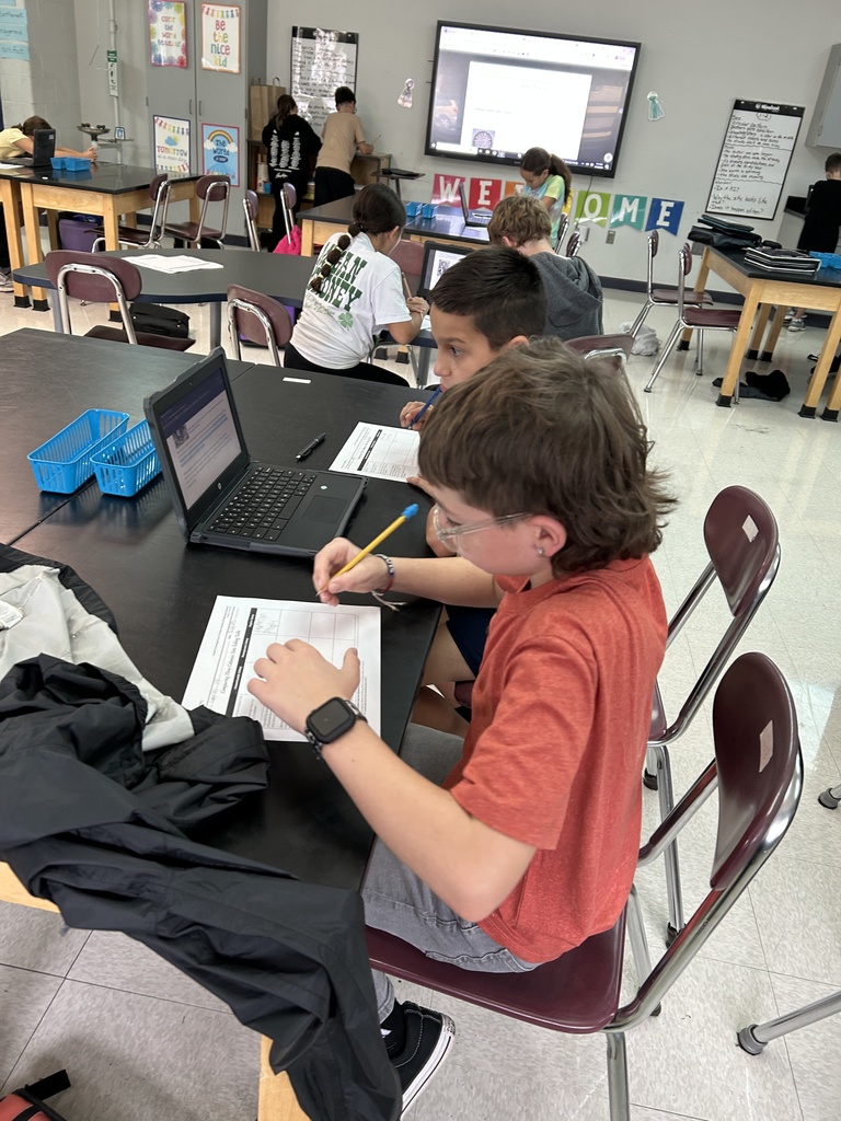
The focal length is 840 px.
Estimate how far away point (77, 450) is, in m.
1.412
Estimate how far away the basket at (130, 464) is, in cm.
146.0
